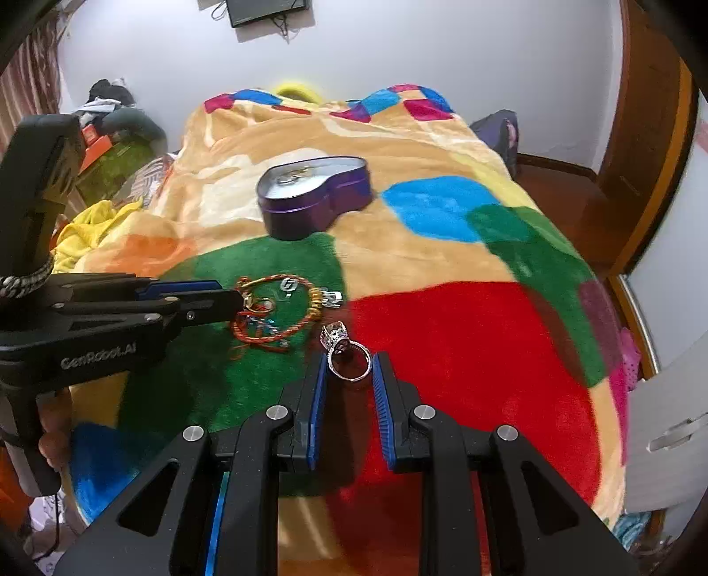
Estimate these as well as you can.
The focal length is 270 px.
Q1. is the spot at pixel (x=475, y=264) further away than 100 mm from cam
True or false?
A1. true

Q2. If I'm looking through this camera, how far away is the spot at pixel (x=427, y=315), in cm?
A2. Roughly 13.5 cm from the viewpoint.

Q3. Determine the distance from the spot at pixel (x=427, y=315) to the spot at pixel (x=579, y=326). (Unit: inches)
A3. Looks like 4.1 in.

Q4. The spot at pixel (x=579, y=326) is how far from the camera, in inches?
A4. I'd estimate 4.8 in.

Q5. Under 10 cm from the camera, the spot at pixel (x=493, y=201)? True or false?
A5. false

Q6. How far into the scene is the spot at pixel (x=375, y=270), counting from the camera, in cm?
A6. It's about 15.7 cm away.

